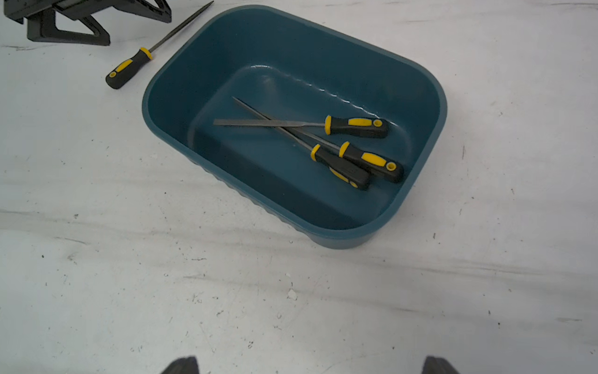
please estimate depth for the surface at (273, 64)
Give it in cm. Maybe 35.9 cm.
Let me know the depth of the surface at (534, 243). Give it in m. About 0.251 m.
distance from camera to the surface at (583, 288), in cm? The surface at (583, 288) sits about 23.1 cm away.
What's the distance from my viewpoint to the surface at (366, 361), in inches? Estimated at 9.1 in.
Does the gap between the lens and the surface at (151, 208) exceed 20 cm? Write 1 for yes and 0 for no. 1
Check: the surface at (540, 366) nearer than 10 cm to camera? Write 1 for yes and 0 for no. 0
